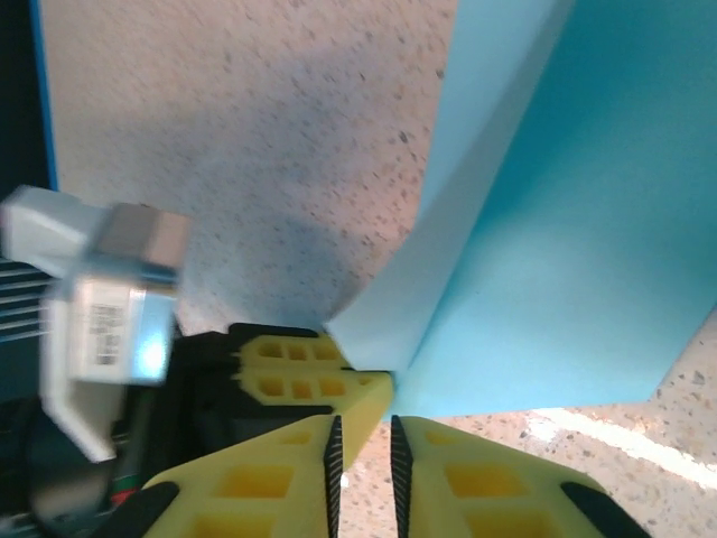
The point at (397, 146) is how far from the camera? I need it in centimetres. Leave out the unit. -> 17.5
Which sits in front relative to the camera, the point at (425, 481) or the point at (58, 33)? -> point at (425, 481)
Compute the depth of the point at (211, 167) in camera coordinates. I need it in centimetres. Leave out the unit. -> 27.6
